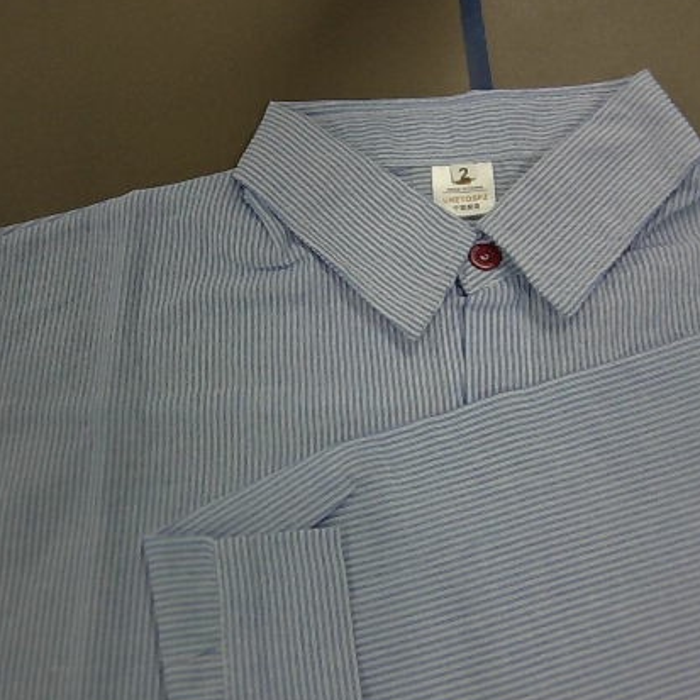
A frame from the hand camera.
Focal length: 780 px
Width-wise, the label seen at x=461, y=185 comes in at 2.5 cm.
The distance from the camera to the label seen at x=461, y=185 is 32.5 cm.
